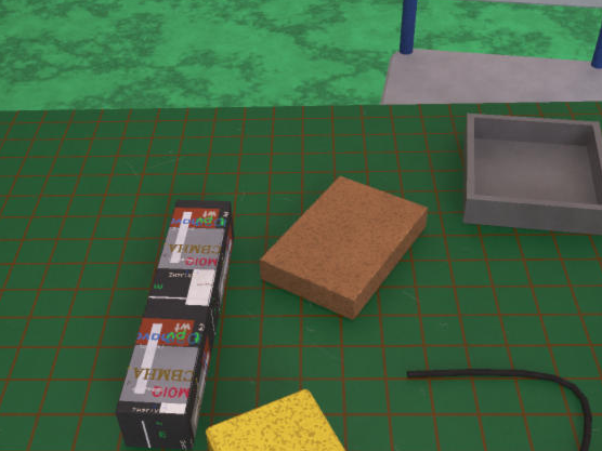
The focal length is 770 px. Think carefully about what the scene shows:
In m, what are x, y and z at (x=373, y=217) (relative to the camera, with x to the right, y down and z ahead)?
(0.058, -0.006, 0.626)

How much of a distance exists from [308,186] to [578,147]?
25.7 cm

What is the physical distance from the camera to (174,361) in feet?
1.626

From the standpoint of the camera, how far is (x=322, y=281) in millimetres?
572

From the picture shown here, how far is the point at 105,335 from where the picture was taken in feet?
1.855

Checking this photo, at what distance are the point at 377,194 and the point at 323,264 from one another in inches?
3.80

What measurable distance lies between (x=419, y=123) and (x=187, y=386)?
1.305 ft

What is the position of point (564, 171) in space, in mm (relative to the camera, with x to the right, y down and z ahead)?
(237, -48, 699)

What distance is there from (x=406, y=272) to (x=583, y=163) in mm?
218

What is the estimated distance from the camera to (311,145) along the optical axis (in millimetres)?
743

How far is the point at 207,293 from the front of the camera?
0.541 m

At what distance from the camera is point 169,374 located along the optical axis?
1.600 ft

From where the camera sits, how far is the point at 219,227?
0.595 m

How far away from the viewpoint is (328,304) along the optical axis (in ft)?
1.894
